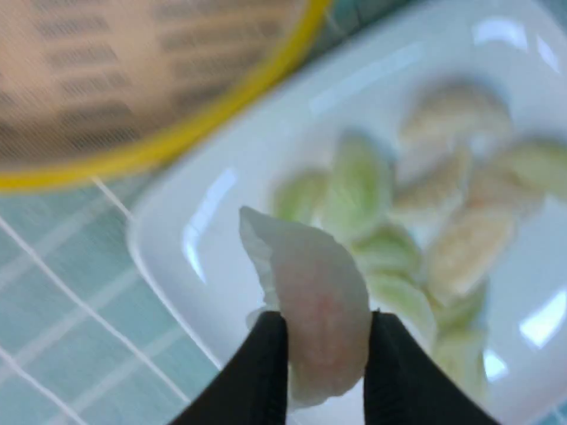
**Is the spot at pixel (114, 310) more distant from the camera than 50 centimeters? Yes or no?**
no

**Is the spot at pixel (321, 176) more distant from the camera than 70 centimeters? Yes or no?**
no

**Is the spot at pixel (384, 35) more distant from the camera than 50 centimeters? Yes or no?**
no

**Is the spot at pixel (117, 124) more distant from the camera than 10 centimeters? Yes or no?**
yes

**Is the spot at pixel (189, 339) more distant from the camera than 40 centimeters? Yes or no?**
no

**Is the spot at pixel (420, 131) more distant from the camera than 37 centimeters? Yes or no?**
no

